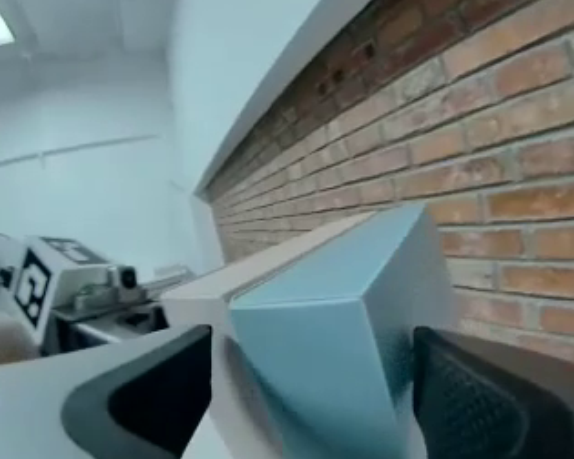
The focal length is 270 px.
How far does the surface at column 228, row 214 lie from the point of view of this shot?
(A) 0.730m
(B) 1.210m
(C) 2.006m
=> C
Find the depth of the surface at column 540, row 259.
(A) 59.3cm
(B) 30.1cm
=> B
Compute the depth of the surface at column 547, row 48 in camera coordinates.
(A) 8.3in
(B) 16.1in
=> A
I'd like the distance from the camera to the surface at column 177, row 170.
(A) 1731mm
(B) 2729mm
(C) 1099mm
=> B
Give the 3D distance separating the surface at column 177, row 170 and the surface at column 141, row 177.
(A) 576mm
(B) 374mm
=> B
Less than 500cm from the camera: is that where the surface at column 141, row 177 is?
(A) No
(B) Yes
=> B
